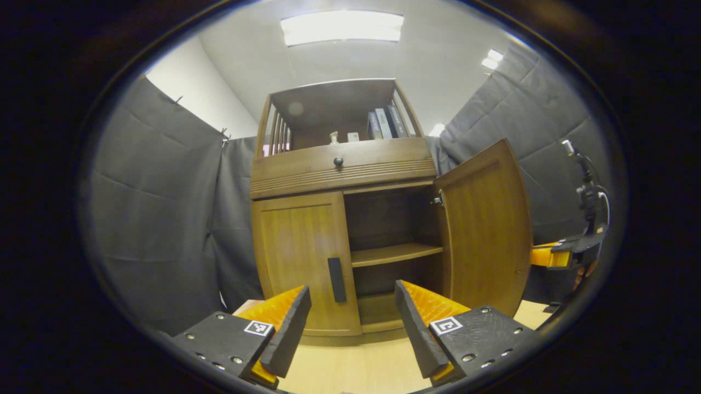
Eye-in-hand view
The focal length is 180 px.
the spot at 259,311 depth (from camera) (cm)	8.9
